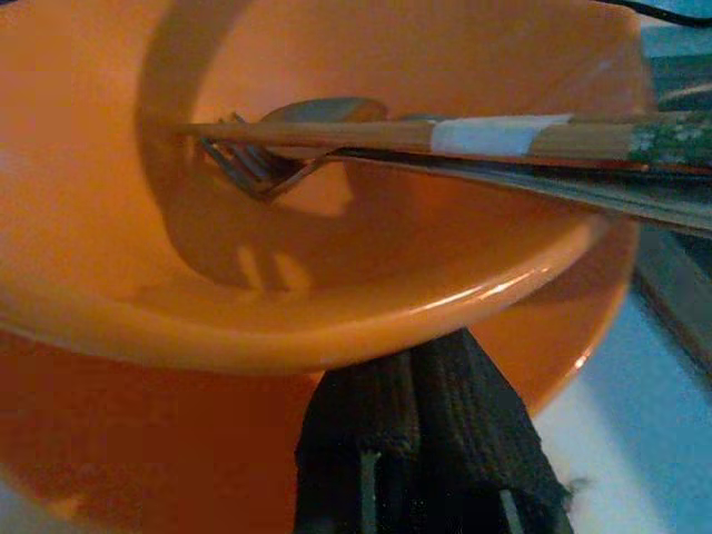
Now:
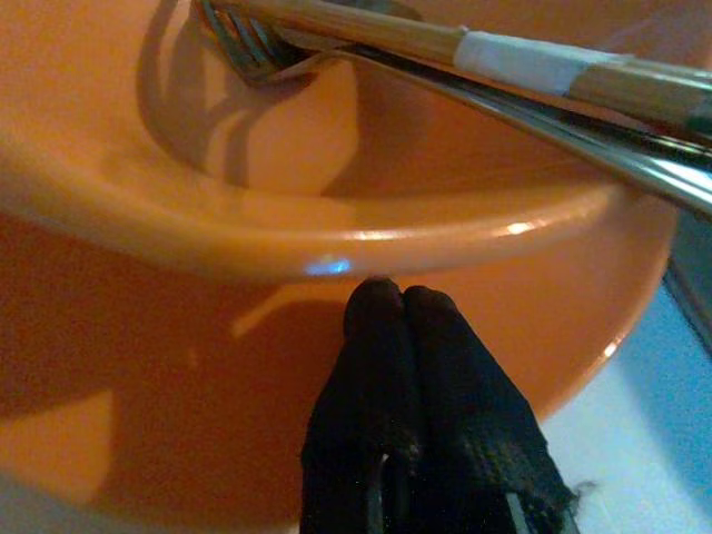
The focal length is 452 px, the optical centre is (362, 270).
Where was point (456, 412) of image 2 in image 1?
on the gripper
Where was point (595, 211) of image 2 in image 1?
moved
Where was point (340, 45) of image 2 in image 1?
on the gripper
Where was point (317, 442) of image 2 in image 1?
on the gripper
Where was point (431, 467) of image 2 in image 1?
on the gripper
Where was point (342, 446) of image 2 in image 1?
on the gripper
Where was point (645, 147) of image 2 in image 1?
moved
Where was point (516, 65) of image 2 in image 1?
moved
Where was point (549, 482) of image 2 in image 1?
on the gripper
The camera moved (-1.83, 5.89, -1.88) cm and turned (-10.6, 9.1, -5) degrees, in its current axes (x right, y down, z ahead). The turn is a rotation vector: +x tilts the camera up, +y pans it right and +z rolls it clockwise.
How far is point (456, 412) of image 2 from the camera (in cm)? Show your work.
Same point in image 1: it moves with the camera, so can't triangulate
Depth by eye ≈ 6.1 cm
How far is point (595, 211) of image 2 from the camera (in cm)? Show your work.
Same point in image 1: it moved, so can't triangulate
Depth by eye ≈ 6.5 cm
